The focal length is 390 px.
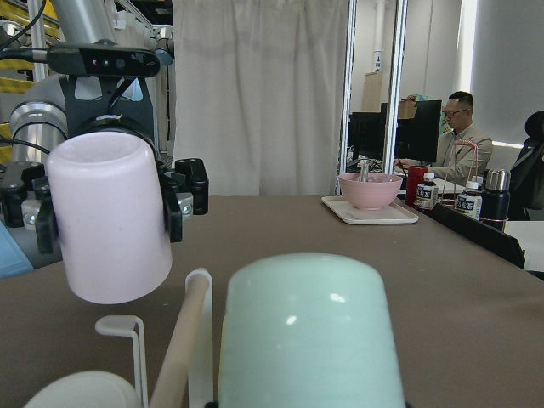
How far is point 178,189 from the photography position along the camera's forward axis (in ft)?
1.021

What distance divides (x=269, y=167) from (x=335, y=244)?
3.678 ft

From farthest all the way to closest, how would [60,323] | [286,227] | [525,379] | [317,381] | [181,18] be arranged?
[181,18], [286,227], [60,323], [525,379], [317,381]

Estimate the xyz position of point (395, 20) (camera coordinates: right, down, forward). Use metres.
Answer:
(0.406, -0.603, 1.301)

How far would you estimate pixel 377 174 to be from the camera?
130.3cm

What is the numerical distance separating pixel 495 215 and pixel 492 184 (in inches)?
3.39

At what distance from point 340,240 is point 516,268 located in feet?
1.180

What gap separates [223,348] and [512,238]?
0.872 metres

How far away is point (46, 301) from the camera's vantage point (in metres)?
0.620

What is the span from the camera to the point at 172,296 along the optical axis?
0.646 m

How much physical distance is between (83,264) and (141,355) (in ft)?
0.247

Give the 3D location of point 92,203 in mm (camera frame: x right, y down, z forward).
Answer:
(-110, 0, 239)

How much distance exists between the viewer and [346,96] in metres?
1.900

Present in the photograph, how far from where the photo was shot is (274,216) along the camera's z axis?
114.9 centimetres

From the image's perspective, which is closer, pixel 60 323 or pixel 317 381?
pixel 317 381

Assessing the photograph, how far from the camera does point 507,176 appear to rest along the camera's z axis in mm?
1086

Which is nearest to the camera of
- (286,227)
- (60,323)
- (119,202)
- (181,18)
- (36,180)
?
(119,202)

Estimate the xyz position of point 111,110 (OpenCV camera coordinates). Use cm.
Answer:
(-15.1, -8.6, 36.9)

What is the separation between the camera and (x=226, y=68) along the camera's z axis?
1866mm

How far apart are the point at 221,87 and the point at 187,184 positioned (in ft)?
5.448

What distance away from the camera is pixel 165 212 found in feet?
0.944

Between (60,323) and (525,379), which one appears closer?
(525,379)

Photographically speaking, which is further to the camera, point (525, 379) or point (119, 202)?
point (525, 379)
